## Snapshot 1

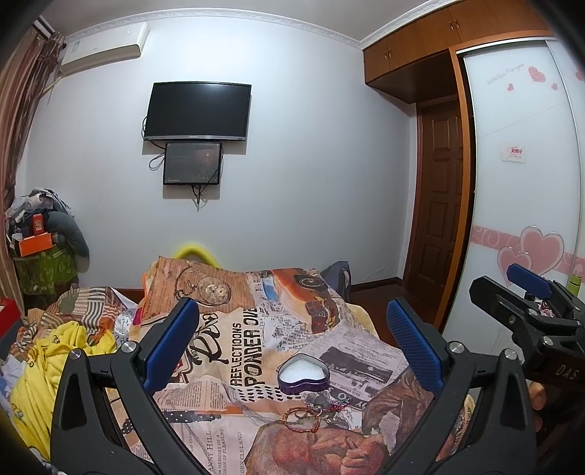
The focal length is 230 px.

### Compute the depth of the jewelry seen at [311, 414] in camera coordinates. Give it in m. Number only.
0.30

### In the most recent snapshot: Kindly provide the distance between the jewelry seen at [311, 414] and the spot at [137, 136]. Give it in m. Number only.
1.75

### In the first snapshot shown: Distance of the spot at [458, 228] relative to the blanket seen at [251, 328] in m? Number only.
1.21

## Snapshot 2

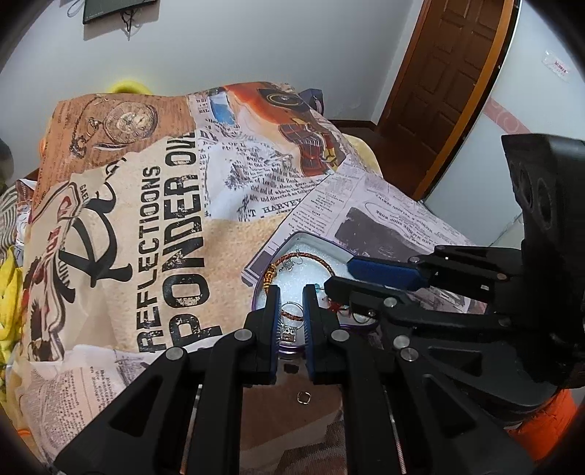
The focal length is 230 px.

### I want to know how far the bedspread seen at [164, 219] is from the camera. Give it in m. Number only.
0.20

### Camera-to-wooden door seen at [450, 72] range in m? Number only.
1.05

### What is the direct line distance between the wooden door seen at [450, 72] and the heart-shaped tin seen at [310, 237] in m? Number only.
1.93

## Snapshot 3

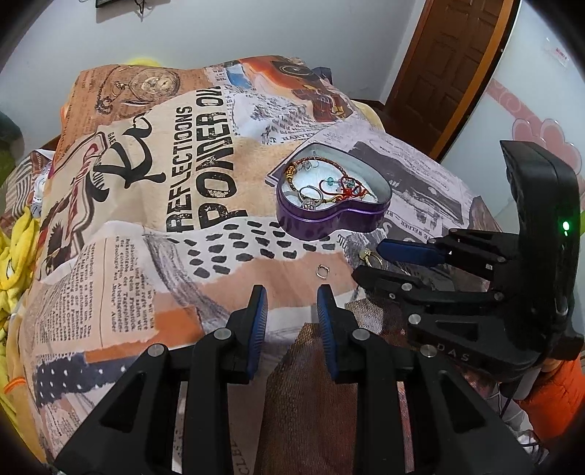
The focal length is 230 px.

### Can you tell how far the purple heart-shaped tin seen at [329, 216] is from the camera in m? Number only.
0.17

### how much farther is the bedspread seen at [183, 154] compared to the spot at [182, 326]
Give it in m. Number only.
0.12

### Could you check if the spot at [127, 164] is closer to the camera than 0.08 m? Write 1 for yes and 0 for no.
0

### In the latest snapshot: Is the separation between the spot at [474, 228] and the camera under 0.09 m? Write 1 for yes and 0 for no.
0

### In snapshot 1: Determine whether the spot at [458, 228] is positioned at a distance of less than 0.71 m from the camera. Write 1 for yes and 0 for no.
0

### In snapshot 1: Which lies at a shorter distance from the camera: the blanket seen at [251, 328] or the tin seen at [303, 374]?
tin

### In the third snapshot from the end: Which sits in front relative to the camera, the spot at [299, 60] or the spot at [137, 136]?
spot at [137, 136]

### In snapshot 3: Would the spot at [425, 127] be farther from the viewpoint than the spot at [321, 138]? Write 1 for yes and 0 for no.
1

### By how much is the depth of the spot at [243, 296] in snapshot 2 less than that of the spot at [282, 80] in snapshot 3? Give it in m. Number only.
0.33

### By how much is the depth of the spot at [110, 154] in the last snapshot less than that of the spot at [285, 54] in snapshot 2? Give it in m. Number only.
0.91

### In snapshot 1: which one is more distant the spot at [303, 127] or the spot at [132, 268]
spot at [303, 127]

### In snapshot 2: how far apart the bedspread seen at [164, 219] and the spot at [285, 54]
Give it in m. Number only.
1.43

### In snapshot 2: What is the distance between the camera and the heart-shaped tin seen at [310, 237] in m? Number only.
0.19

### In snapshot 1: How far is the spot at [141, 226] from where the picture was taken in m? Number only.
1.33

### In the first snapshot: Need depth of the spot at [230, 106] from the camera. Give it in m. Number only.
1.33

